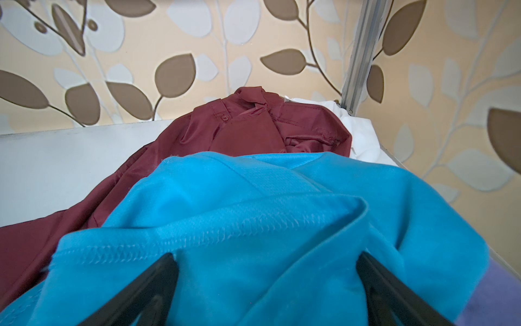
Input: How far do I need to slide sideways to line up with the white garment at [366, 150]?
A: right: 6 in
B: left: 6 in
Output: A
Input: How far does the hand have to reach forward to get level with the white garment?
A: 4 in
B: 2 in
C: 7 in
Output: C
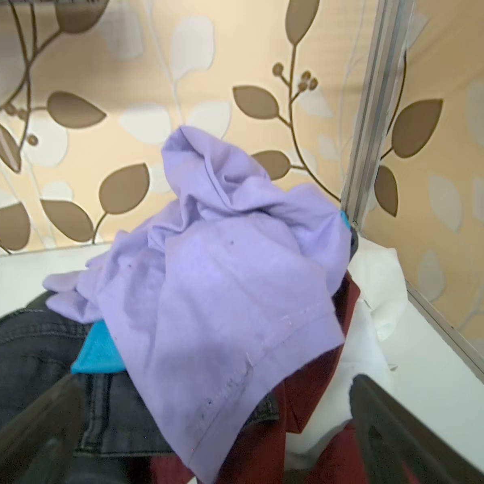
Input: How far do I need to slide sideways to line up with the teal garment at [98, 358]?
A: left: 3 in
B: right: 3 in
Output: A
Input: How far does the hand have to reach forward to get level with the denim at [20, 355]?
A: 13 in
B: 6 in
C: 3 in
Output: C
